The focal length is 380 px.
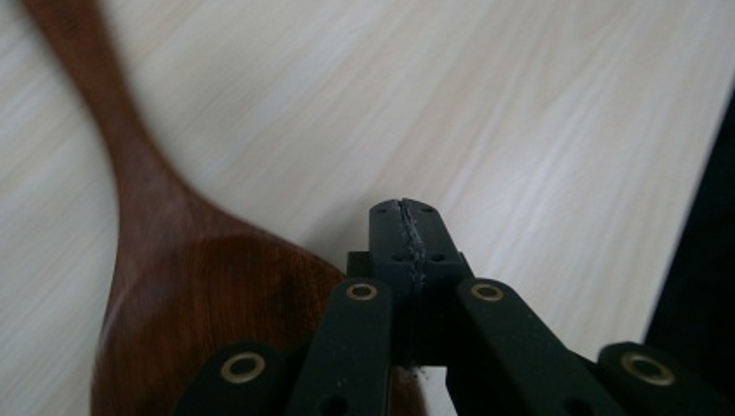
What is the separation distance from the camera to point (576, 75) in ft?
0.478

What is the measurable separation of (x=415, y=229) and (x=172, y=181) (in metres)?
0.073

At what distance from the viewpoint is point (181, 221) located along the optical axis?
8.9cm

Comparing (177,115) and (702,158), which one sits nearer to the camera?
(177,115)

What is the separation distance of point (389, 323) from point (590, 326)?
0.097 meters

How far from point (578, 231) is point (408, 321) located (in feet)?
0.281

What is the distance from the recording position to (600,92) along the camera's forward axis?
14.6cm

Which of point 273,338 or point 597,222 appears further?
point 597,222

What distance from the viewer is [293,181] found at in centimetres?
11.8

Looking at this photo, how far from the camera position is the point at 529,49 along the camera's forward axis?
0.144m

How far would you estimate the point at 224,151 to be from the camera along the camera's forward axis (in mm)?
116

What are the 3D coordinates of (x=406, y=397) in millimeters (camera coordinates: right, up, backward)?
(9, -44, -87)

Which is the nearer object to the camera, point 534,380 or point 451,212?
point 534,380

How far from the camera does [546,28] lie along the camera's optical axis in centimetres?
14.8

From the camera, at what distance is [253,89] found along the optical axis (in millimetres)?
122

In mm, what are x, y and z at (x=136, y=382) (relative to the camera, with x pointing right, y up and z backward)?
(-49, -37, -79)

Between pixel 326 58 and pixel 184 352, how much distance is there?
99 millimetres

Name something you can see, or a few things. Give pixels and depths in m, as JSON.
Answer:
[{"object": "dark wooden spoon", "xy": [186, 286], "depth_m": 0.085}]
